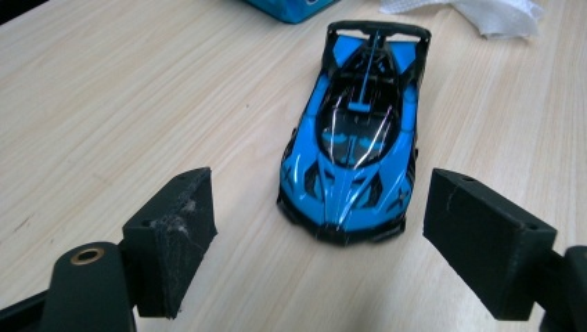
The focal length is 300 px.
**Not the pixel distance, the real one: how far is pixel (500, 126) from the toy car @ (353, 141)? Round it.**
Around 4 in

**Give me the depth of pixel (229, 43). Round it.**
Around 10 in

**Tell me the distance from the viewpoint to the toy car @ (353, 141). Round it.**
Around 6 in

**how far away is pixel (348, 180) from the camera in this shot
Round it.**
Around 6 in

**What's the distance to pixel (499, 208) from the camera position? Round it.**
Around 3 in

